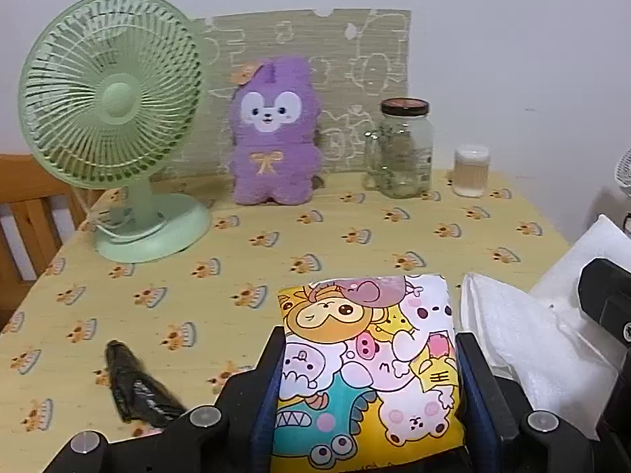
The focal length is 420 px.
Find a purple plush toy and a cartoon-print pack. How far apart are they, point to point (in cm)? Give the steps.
Purple plush toy: at (277, 107), depth ≈ 57.1 cm
Cartoon-print pack: at (367, 373), depth ≈ 9.6 cm
Gap in the image plane ≈ 25.0 cm
Depth gap = 57.1 − 9.6 = 47.5 cm
Distance = √(gap in the image plane² + depth gap²) = √(25.0² + 47.5²) = 53.7 cm
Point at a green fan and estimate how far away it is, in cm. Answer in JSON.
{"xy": [108, 95], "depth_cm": 33.4}
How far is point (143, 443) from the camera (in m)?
0.070
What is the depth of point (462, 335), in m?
0.109
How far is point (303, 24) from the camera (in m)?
0.590
